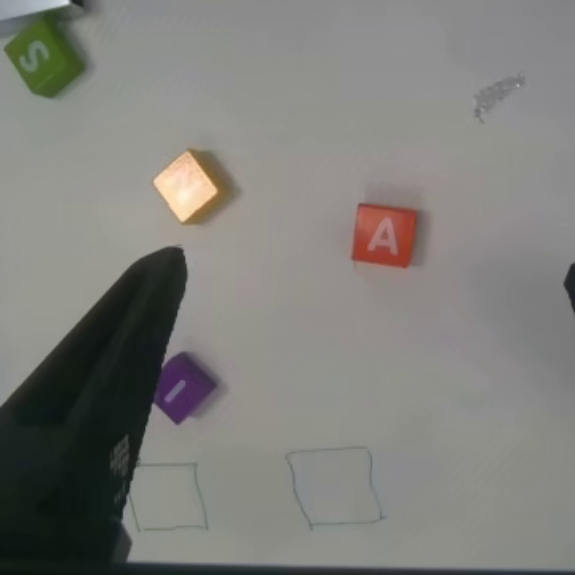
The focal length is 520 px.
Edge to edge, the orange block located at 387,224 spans 2.9 centimeters.
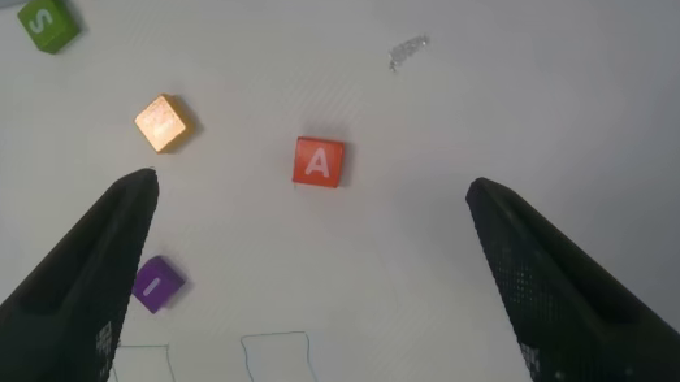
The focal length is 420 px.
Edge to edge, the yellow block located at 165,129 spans 2.8 centimeters.
